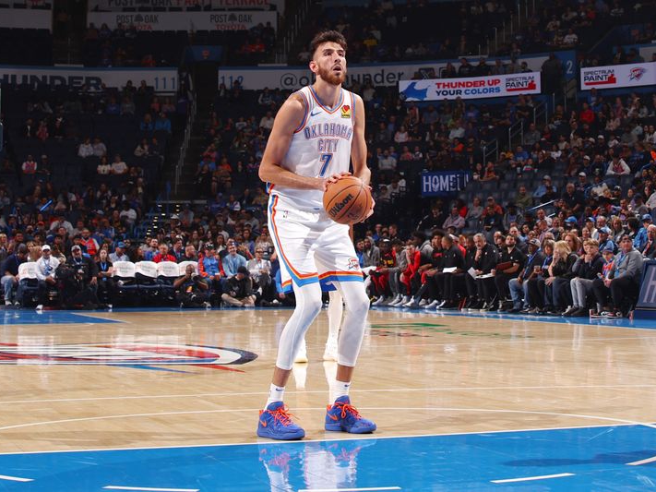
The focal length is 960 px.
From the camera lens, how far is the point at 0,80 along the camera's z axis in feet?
106

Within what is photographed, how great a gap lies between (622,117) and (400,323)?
1370 centimetres

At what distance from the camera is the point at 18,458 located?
4520 mm

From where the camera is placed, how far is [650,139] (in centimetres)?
2397

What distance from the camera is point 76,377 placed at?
26.0 ft

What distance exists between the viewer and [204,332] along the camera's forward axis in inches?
514

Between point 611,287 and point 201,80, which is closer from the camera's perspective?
point 611,287

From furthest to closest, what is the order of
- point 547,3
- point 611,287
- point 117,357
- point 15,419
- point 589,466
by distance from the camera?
point 547,3, point 611,287, point 117,357, point 15,419, point 589,466

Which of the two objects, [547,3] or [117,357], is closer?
[117,357]

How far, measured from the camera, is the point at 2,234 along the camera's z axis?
69.7 feet

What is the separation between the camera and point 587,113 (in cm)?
2693

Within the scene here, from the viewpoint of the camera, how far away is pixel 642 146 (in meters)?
23.2

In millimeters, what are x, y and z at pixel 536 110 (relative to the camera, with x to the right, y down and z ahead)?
(6495, -4224, 29731)

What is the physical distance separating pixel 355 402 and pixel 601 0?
95.3 ft

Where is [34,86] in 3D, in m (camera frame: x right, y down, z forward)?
(-9.82, -5.34, 32.04)

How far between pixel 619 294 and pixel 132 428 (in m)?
12.4

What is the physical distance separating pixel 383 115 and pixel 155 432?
26.6m

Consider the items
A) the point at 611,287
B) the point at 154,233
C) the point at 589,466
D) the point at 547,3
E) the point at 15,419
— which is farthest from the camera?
the point at 547,3

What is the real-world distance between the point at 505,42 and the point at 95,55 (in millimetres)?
14593

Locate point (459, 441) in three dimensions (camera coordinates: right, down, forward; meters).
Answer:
(0.69, 1.02, 4.98)

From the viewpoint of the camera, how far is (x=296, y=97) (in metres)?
5.57

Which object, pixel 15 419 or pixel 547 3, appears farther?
pixel 547 3

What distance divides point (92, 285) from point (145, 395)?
14.2 metres
